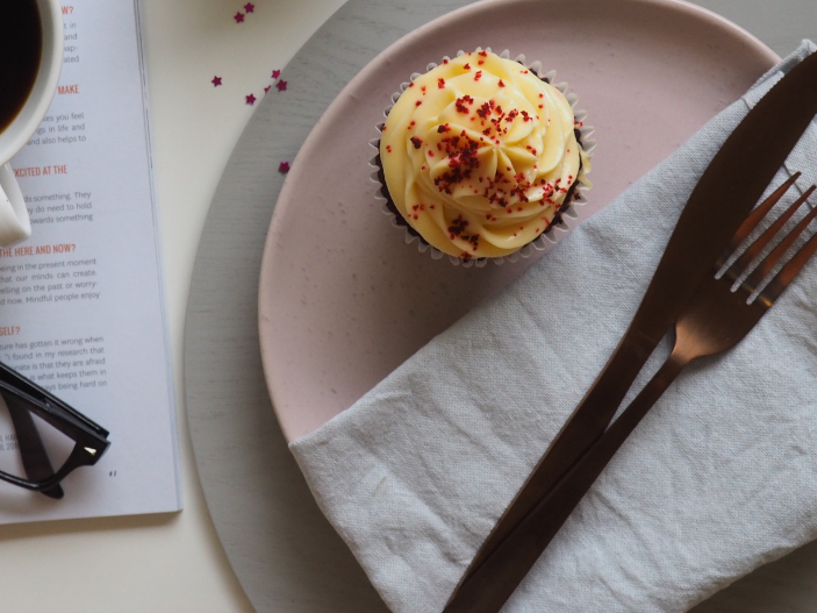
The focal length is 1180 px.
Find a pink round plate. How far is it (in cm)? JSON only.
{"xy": [401, 286], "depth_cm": 39.5}
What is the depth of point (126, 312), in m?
0.407
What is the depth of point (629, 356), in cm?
37.0
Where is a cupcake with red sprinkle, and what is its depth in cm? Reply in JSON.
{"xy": [482, 157], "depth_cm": 34.0}
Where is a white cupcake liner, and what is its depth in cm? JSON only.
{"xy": [544, 235], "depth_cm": 37.9}
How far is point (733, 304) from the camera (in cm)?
36.8
